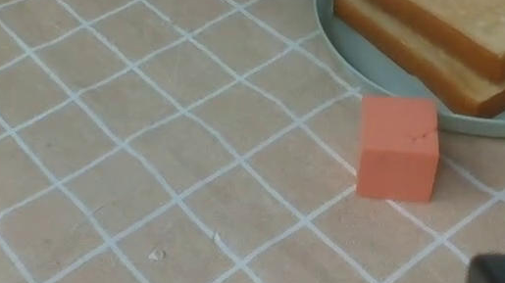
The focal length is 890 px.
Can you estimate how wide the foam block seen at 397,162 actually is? 1.4 inches
